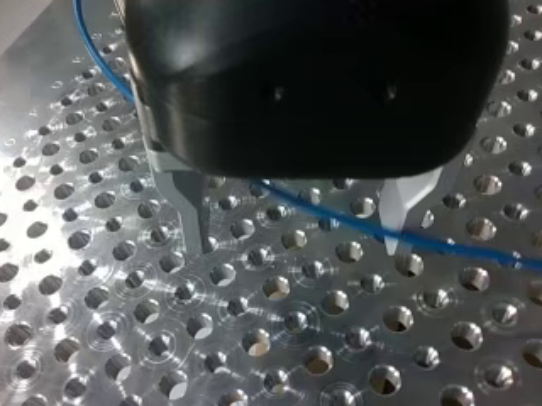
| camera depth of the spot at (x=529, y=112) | 20.6 centimeters |
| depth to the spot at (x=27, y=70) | 27.0 centimeters |
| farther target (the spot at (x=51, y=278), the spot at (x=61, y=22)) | the spot at (x=61, y=22) |
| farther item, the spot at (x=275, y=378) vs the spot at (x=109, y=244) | the spot at (x=109, y=244) |
